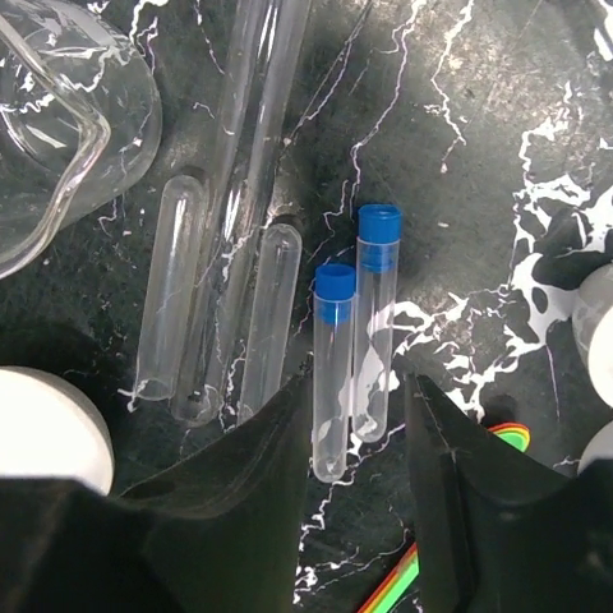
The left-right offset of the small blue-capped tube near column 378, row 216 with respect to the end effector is 12mm right.
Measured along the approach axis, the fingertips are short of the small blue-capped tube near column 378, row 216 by 45mm.
